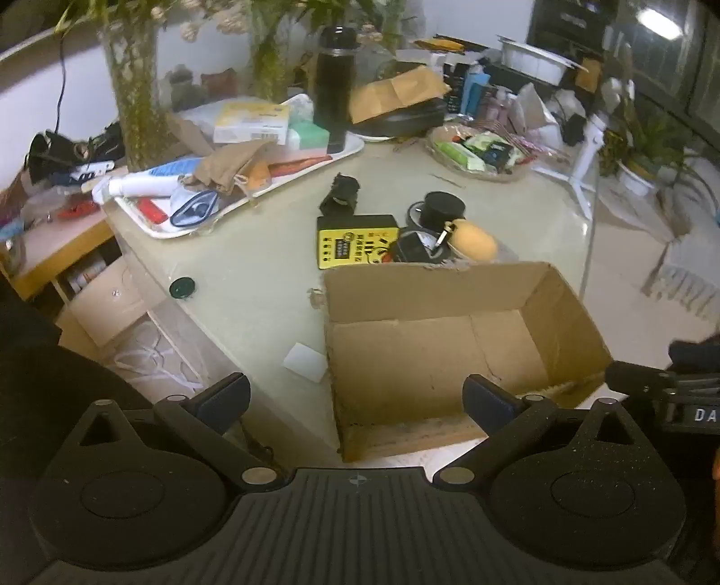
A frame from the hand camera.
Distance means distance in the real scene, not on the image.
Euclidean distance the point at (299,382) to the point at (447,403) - 12.9 cm
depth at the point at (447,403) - 27.3 cm
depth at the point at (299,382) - 27.9 cm
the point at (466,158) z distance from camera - 56.0 cm
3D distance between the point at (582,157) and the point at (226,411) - 77.8 cm
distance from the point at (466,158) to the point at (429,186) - 11.1 cm
